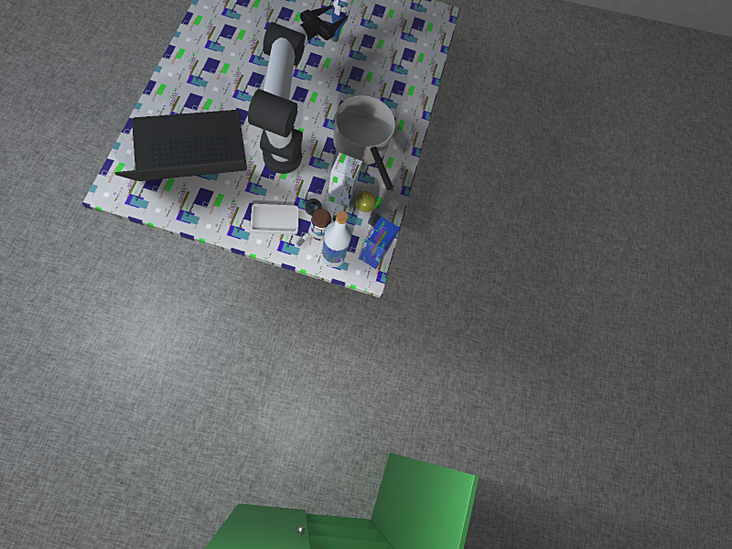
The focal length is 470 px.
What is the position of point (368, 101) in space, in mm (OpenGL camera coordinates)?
(8, 591, -1586)

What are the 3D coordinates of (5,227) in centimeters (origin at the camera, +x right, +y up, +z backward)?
(-175.7, 23.0, -227.0)

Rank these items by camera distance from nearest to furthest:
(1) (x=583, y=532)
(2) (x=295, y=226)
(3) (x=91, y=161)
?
(2) (x=295, y=226), (1) (x=583, y=532), (3) (x=91, y=161)

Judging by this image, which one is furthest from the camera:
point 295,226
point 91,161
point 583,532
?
point 91,161

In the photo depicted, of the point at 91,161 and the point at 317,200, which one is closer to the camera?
the point at 317,200

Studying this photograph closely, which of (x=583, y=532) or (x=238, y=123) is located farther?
(x=583, y=532)

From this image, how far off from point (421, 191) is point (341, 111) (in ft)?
3.797

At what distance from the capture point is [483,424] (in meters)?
2.304

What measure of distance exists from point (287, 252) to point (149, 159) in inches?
21.15

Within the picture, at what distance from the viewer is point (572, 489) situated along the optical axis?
2267mm

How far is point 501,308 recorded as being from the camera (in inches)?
98.79

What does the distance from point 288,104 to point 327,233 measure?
0.359 meters

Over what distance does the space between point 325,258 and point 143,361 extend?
1.254 metres

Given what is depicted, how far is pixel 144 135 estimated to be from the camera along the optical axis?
1.518 m

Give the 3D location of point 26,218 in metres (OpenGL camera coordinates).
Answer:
(-1.675, 0.278, -2.298)

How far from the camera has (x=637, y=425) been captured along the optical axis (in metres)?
2.414

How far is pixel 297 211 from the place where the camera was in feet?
4.953

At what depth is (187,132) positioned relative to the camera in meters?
1.545

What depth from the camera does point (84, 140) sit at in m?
2.467

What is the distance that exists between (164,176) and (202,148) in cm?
17.2

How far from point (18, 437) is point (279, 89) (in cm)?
188.7

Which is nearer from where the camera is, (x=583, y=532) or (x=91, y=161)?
(x=583, y=532)

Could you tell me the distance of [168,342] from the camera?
2211mm
